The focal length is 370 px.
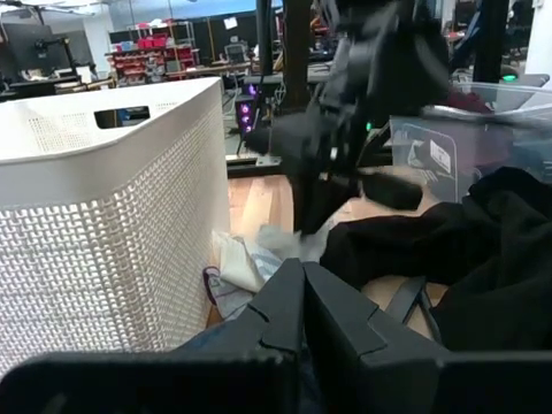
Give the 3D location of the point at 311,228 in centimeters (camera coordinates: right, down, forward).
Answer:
(3.6, 2.2, 38.9)

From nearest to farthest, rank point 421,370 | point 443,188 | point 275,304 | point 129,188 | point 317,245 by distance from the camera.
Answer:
point 421,370 < point 275,304 < point 129,188 < point 317,245 < point 443,188

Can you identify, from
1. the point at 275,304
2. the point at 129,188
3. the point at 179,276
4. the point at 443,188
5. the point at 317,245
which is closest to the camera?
the point at 275,304

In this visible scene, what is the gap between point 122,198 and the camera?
0.617 ft

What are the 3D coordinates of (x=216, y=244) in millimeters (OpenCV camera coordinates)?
(-63, 40, 394)

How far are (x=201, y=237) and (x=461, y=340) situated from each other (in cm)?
23.6

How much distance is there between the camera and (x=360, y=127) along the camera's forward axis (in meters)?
0.32

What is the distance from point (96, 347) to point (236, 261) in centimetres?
15.8

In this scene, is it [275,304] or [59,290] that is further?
[59,290]

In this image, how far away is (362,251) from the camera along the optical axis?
423 mm

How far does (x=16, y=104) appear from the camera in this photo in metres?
0.49

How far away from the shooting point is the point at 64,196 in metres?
0.17

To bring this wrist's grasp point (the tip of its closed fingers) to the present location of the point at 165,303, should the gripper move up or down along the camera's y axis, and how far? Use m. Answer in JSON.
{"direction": "down", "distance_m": 0.043}

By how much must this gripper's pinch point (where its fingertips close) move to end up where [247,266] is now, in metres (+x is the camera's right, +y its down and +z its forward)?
(-0.034, 0.036, 0.240)

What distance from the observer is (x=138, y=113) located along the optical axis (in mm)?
518

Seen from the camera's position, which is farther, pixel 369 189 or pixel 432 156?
pixel 432 156

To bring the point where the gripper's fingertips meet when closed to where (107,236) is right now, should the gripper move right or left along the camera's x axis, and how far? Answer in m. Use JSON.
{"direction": "left", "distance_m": 0.093}

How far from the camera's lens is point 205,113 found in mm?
368

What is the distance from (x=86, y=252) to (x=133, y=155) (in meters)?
0.06

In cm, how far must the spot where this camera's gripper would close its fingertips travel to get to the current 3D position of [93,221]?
12.1

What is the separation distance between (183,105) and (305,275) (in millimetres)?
228

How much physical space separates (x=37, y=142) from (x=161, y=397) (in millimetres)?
585

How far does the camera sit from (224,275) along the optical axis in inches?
13.63

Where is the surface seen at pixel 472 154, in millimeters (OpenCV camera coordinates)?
(248, -66, 474)

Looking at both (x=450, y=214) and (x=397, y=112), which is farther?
(x=450, y=214)

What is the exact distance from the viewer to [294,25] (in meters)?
0.59

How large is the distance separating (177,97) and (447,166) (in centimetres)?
38.4
